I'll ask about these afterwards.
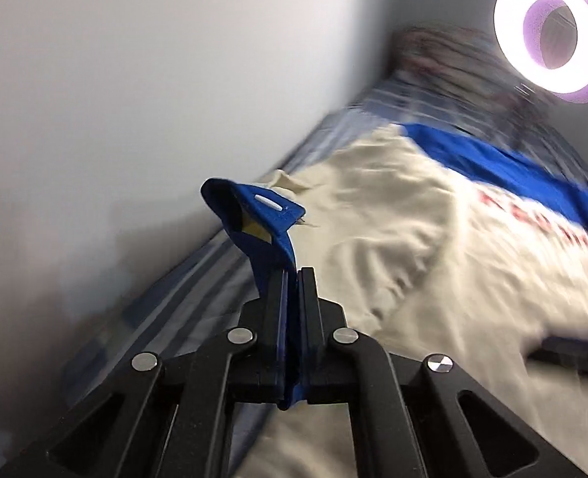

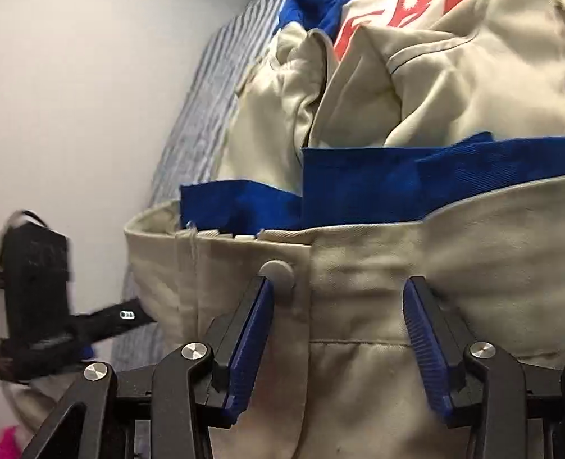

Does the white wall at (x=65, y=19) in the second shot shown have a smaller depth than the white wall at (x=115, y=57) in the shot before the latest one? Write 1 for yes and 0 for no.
0
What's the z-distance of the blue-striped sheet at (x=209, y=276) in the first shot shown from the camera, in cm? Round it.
25 centimeters.
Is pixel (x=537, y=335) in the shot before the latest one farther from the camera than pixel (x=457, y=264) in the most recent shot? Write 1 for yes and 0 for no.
1
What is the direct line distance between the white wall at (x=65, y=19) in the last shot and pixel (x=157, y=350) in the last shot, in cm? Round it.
56 centimeters.
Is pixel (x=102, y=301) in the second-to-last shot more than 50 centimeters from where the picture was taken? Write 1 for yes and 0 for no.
0
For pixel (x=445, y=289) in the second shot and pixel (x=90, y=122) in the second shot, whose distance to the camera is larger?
Pixel (x=90, y=122) in the second shot.
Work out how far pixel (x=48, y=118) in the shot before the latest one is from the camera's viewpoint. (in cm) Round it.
12 centimeters.
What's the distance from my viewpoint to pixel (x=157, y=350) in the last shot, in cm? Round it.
38 centimeters.
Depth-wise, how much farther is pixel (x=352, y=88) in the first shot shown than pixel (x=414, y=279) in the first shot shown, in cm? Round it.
44 centimeters.
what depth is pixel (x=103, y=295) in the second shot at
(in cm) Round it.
52 centimeters.
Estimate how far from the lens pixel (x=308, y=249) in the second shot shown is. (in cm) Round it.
13 centimeters.
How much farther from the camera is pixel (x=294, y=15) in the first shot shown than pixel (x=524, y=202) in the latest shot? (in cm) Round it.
24 centimeters.
